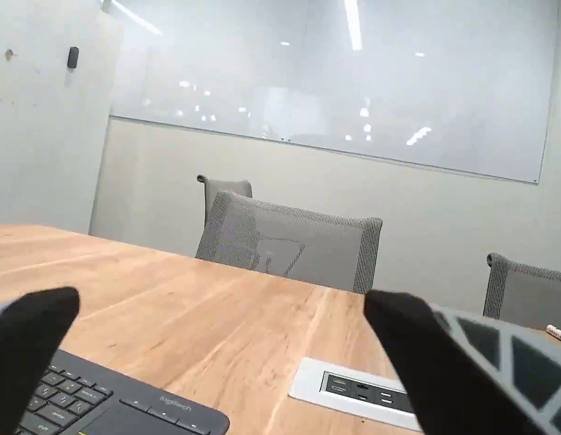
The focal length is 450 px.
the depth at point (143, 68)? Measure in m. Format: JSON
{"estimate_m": 3.088}
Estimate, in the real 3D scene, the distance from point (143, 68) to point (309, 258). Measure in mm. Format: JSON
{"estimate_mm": 2489}
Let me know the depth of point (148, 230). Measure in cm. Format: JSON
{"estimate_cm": 310.6}
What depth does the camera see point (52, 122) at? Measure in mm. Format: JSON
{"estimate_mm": 2394}
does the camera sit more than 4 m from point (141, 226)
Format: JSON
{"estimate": false}
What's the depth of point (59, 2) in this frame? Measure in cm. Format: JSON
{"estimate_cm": 221.7}
